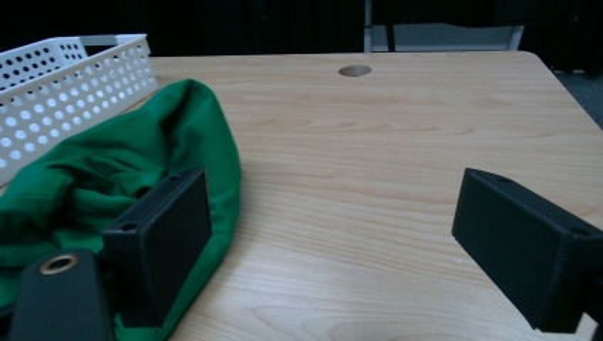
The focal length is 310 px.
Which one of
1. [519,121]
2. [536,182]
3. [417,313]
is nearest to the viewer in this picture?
[417,313]

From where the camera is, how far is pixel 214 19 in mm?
1534

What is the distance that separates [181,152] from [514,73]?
42.1 cm

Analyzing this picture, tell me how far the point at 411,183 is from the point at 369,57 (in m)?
0.327

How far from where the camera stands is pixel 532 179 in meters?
0.239

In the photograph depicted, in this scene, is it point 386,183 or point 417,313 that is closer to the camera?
point 417,313

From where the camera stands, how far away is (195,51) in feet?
5.258

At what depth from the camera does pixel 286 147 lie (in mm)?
316

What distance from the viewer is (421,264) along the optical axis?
19.0 cm

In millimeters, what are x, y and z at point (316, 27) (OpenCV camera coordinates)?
(107, -985, 2130)

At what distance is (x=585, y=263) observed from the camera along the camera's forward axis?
0.062 metres

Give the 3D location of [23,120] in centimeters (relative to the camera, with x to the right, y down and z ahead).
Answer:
(-29.1, -5.3, 32.2)

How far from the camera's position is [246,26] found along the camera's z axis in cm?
157.9

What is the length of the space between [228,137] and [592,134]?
0.321 meters

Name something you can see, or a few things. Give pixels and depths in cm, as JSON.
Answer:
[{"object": "cloth", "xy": [121, 176], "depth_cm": 20.1}]

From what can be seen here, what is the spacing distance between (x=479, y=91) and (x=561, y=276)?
365 mm

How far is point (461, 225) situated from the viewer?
0.096 m
